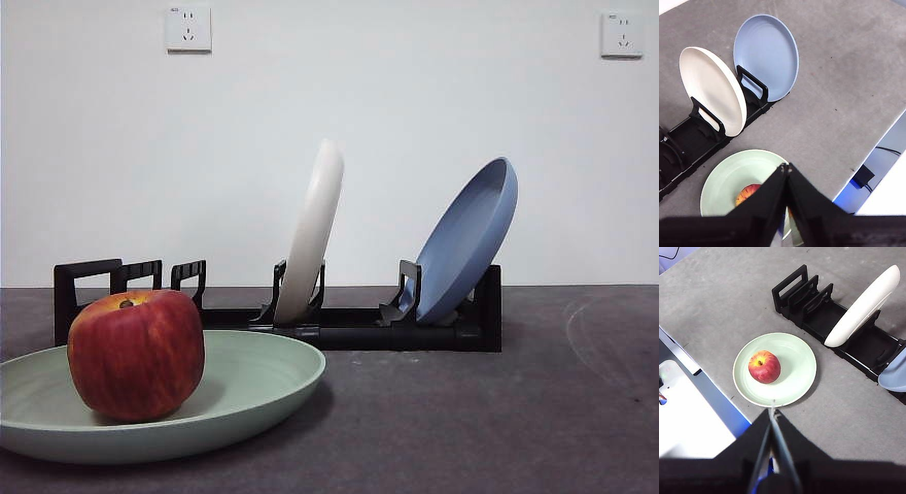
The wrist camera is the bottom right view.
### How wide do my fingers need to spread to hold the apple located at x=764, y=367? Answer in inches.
I'd put it at 3.1 in.

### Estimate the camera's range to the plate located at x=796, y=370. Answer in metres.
Around 0.556 m.

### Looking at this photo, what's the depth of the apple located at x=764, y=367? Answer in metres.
Looks like 0.505 m.

